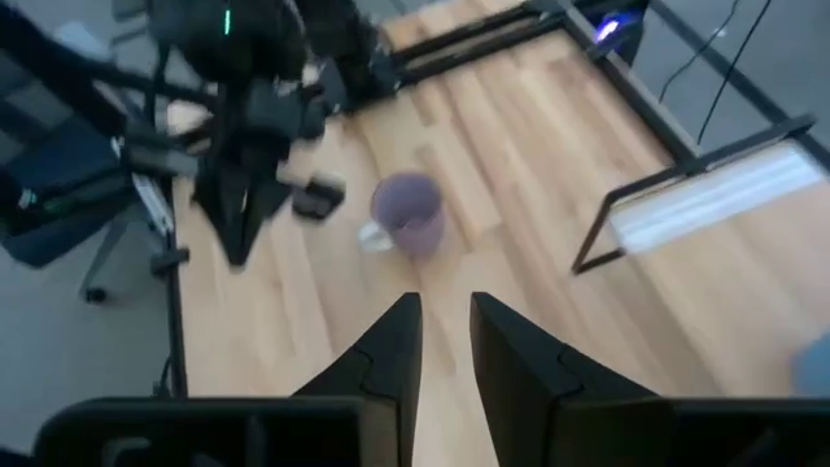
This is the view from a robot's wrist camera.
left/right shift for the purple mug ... Left by 2.2 cm
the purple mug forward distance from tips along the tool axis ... 40.9 cm
